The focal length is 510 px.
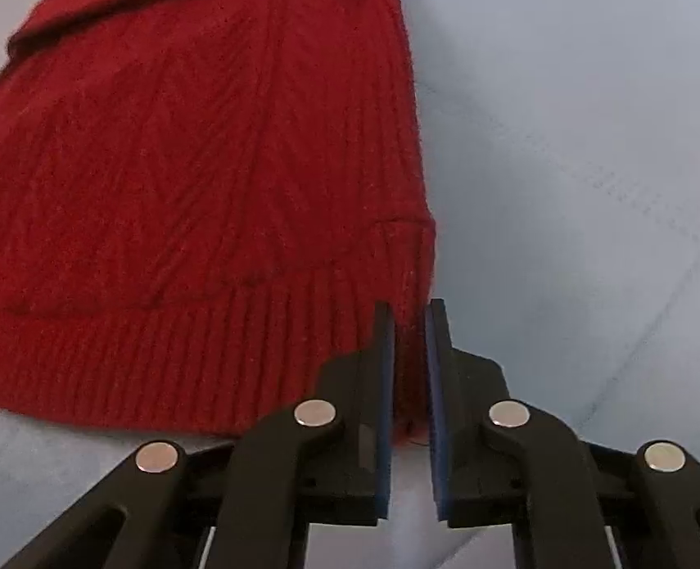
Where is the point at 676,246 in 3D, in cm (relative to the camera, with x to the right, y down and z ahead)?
(11.6, -0.9, 15.3)

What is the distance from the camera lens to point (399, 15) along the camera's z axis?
0.249 meters

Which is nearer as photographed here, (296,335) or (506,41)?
(296,335)

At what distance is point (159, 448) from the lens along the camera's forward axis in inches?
3.07

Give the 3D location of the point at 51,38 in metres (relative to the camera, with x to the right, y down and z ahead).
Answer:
(-0.301, -0.220, 0.388)

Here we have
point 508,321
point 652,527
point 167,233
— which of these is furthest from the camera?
point 167,233

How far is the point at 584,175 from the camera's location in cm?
18.1

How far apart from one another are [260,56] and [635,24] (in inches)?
8.45

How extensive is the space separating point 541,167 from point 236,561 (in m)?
0.181

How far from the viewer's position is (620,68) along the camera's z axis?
20.7 cm

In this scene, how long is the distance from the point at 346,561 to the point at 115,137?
239mm

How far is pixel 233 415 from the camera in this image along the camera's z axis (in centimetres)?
15.7

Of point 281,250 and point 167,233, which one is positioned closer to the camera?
point 281,250

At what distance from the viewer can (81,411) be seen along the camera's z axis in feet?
0.579

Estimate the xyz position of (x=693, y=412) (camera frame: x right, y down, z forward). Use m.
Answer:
(0.102, 0.044, 0.126)

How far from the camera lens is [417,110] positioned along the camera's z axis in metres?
0.224

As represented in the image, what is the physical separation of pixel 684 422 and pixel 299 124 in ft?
0.634

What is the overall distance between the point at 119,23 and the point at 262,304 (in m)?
0.326

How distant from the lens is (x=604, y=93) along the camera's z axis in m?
0.201

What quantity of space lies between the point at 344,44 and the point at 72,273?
7.11 inches

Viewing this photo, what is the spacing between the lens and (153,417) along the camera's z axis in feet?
0.545

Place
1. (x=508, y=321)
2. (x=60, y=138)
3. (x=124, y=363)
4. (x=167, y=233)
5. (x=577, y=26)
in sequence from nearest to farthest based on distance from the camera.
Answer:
(x=508, y=321), (x=124, y=363), (x=167, y=233), (x=577, y=26), (x=60, y=138)

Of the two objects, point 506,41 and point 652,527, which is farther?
point 506,41
